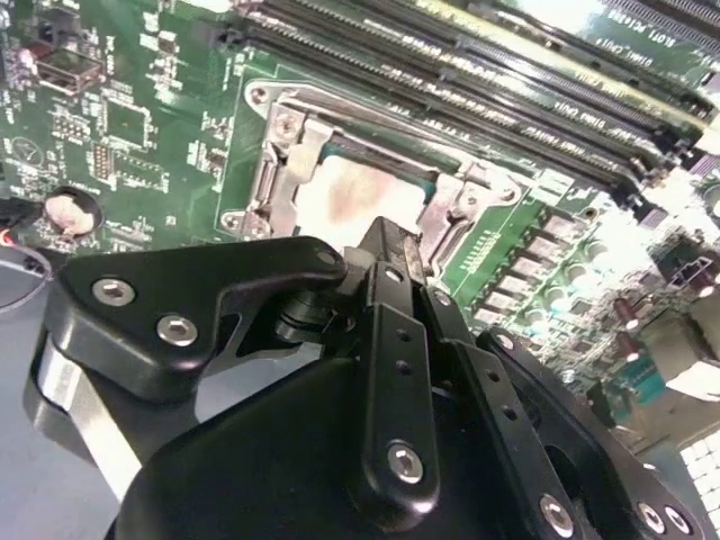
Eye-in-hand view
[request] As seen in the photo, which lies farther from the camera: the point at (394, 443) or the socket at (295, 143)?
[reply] The socket at (295, 143).
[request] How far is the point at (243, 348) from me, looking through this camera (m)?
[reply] Approx. 0.105 m.
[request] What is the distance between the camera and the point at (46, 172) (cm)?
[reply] Approx. 18.3 cm.
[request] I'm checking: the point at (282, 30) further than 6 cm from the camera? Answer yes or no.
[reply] Yes.
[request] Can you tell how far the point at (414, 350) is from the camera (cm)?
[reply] Approx. 9.1 cm.
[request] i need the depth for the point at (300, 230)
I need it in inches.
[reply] Approx. 7.0 in.
